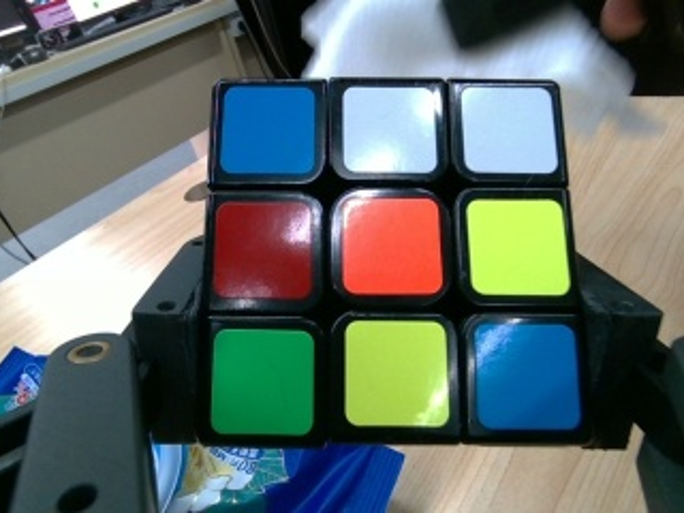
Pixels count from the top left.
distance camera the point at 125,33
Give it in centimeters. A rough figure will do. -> 148
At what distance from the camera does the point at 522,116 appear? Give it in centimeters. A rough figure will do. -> 8
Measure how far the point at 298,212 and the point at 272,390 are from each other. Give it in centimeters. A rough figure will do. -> 3
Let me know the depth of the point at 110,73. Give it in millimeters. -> 1477
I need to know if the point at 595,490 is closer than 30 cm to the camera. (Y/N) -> Y
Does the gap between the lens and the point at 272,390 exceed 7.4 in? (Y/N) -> N
